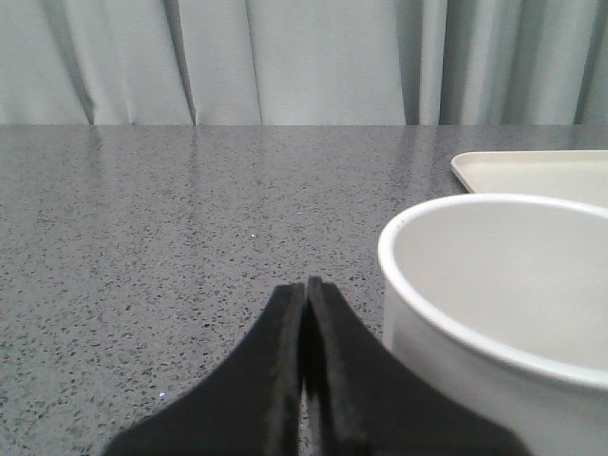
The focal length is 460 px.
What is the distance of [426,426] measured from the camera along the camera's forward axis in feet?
0.204

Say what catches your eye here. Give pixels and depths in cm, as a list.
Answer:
- white cylindrical mug (503, 314): 17.4 cm
- cream-white rectangular plate (532, 171): 43.0 cm

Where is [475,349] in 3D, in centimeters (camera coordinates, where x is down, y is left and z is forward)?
(3.0, -3.6, 9.8)

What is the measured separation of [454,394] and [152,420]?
2.86 inches

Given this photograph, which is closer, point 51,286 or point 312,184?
point 51,286

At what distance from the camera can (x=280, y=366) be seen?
7.9 cm

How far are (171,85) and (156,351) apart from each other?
1.440 feet

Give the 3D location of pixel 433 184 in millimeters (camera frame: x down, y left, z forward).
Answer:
(-19, -113, 411)

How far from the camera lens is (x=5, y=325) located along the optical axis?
24.0 cm

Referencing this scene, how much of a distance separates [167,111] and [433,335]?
55.8cm

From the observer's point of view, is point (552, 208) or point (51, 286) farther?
point (51, 286)

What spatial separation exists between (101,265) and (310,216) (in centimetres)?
14.8

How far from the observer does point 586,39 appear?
565mm

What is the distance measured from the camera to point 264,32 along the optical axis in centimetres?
56.0

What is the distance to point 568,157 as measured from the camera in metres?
0.445

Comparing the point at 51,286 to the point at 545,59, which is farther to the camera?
the point at 545,59

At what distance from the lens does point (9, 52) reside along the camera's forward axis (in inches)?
22.54

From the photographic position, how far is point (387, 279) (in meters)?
0.123
